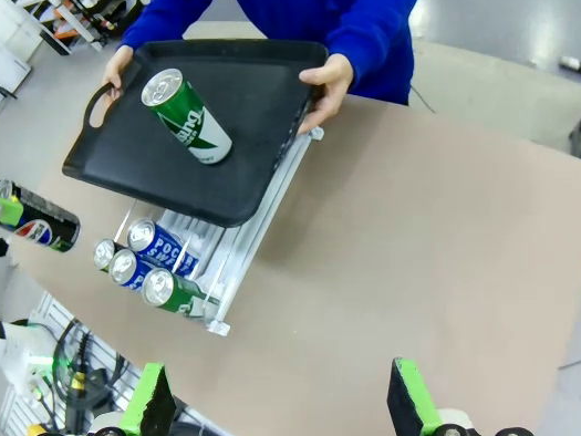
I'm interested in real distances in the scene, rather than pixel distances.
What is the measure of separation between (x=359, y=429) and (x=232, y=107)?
479 millimetres

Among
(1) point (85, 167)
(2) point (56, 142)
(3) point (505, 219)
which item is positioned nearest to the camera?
(3) point (505, 219)

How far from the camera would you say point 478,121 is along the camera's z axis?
1601 millimetres

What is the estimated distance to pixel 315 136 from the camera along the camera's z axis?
0.676 metres

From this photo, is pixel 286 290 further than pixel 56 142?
No

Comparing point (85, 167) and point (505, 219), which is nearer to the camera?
point (505, 219)

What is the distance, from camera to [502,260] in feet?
1.664

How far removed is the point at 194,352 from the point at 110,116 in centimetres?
43.4

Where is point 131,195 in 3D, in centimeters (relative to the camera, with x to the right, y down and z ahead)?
(-23.3, -3.5, 55.8)

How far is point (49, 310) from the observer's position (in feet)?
3.109

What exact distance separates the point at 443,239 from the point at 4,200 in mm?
547

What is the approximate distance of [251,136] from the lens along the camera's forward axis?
52.2 cm

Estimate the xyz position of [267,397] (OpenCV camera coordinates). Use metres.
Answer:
(-0.034, 0.259, 0.541)

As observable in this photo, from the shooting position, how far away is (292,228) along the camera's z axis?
0.633 metres

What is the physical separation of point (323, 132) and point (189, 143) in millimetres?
279

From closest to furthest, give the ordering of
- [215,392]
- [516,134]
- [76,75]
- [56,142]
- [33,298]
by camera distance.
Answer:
[215,392], [516,134], [33,298], [56,142], [76,75]

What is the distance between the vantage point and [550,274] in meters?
0.475

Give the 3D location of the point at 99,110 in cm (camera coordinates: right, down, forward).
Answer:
(-34.1, -19.7, 64.8)

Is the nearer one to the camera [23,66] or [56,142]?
[56,142]

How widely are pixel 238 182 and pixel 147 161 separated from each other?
173mm

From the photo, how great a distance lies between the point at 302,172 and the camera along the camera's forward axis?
0.668 metres

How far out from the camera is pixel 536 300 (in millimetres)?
470

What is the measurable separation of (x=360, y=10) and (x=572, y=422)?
1446 millimetres
